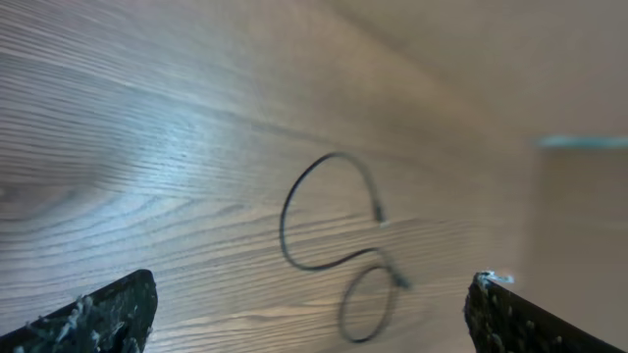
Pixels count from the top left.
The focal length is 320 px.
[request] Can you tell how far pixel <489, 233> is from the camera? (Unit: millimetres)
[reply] 753
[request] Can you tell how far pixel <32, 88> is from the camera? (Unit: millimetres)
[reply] 224
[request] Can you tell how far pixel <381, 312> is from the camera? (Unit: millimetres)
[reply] 514
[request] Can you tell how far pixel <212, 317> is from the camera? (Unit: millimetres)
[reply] 329
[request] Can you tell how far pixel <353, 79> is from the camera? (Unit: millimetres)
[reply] 422
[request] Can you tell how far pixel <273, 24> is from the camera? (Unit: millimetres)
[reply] 338
